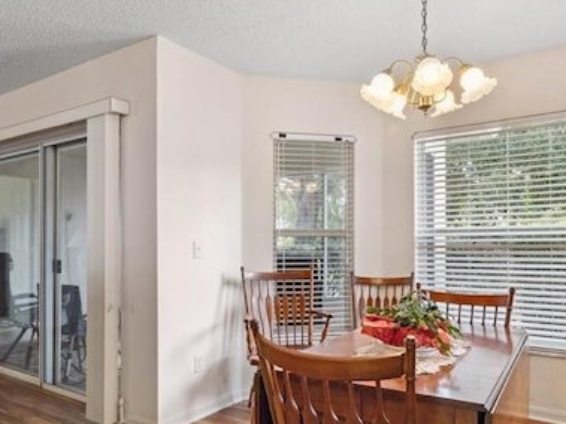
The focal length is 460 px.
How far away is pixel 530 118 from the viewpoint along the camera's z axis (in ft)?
9.91

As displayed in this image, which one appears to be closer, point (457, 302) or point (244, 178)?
point (457, 302)

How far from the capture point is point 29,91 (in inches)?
153

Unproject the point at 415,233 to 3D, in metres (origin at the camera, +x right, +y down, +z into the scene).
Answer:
(1.05, 0.17, 3.49)

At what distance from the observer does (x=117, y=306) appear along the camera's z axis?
3.05 metres

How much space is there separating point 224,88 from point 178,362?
196 centimetres

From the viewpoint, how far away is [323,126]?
368 cm

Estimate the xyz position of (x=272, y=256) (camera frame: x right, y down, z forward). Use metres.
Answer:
(-0.07, 0.35, 3.59)

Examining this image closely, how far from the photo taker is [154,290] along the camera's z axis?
2880 mm

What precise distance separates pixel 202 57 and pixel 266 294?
5.66 ft

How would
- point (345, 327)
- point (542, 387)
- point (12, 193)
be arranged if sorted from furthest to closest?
point (12, 193) > point (345, 327) > point (542, 387)

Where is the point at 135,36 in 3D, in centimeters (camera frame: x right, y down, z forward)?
(-90, -107, 301)

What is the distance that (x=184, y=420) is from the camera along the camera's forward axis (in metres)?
2.93

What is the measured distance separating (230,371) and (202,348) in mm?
368

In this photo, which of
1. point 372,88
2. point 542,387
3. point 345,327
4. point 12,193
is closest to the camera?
point 372,88

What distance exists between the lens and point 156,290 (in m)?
2.87

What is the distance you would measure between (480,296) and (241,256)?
1.78 meters

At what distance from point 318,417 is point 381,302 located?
2043 millimetres

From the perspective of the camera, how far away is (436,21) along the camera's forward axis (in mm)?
2715

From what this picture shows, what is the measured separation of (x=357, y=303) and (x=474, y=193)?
3.85 ft

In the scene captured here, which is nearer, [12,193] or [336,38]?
[336,38]

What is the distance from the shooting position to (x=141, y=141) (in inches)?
119

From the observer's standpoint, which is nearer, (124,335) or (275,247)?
(124,335)
